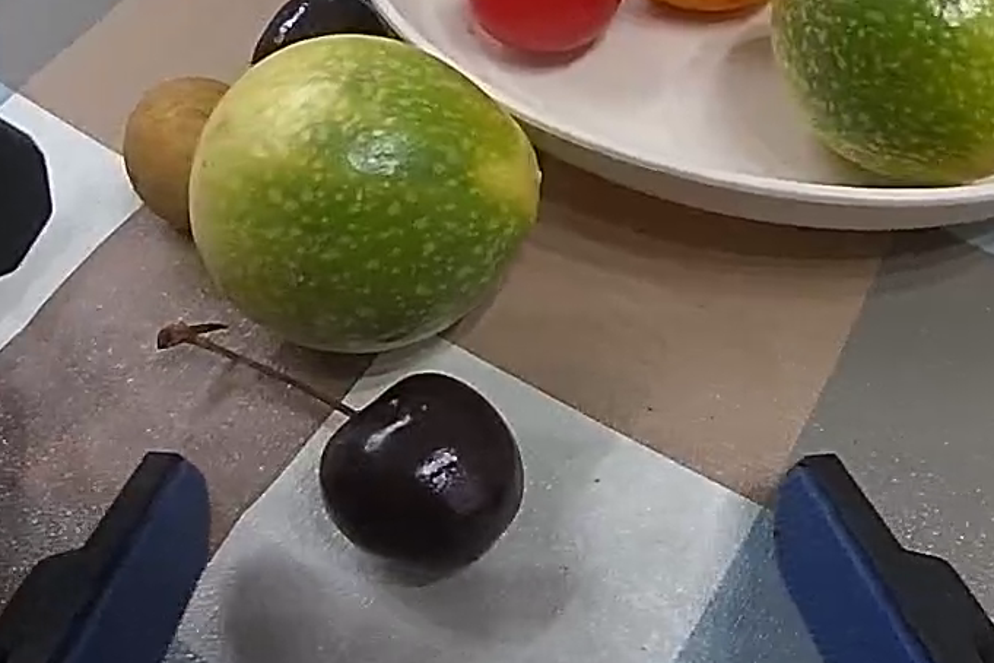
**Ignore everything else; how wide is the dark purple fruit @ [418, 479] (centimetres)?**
about 2.9 centimetres

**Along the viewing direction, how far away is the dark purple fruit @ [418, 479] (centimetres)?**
about 12.3 centimetres

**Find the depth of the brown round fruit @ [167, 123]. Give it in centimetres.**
about 16.9 centimetres

